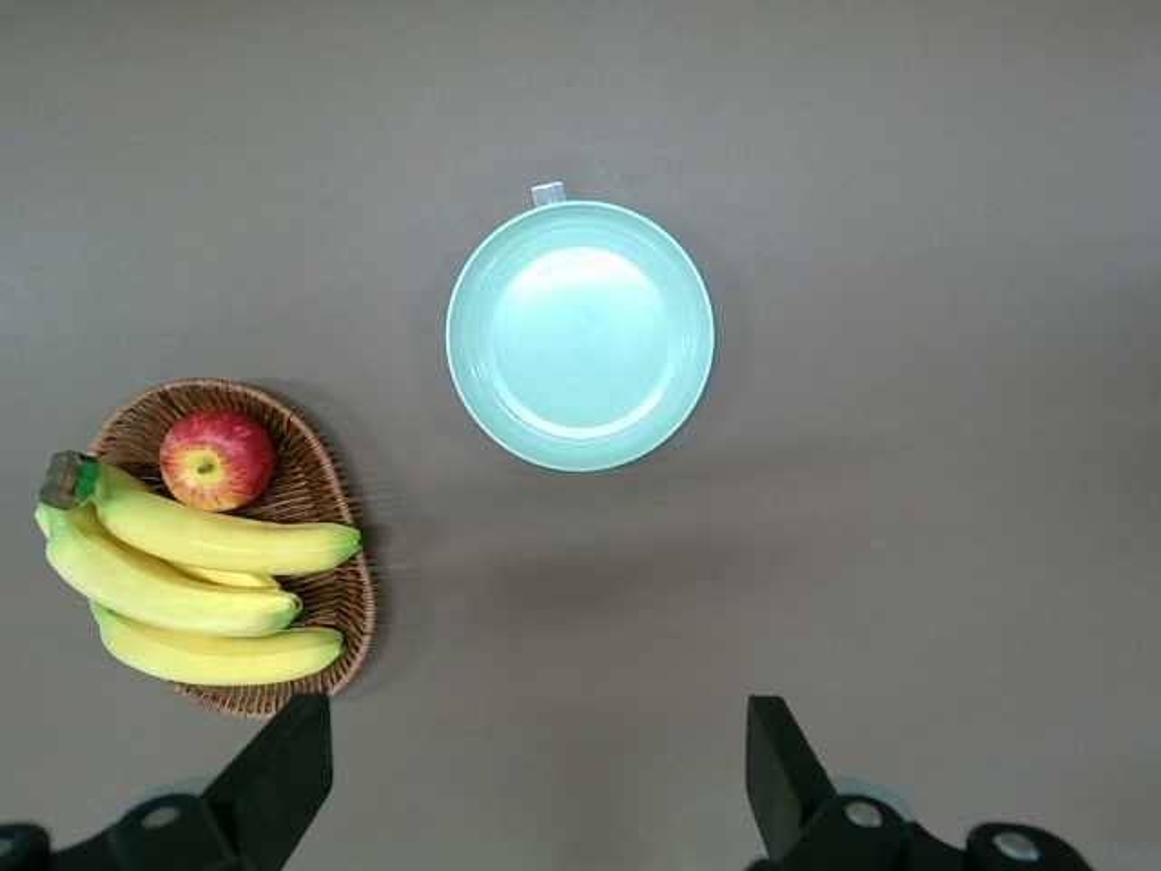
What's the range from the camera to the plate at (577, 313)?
Approx. 53.3 cm
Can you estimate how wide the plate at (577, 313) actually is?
Approx. 19.6 cm
